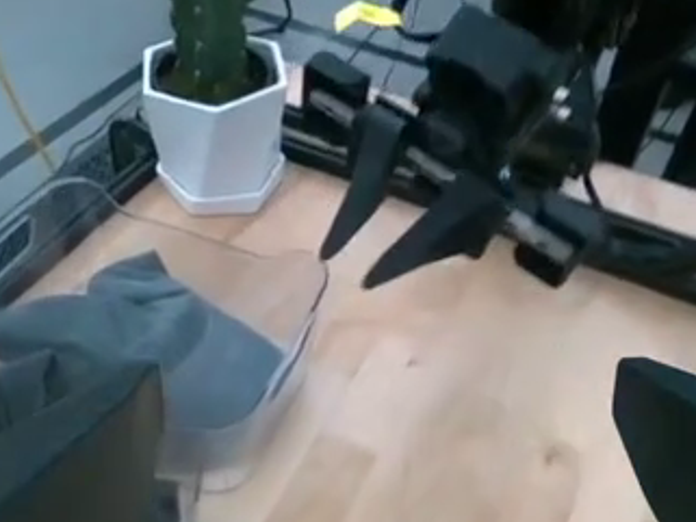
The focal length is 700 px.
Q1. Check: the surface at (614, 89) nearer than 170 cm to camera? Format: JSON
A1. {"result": true}

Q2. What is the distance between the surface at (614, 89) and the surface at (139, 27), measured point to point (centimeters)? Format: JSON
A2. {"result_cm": 222.1}

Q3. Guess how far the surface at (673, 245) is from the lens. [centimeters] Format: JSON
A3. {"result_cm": 70.1}

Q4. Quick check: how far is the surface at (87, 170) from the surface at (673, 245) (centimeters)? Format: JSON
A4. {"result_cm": 61.0}

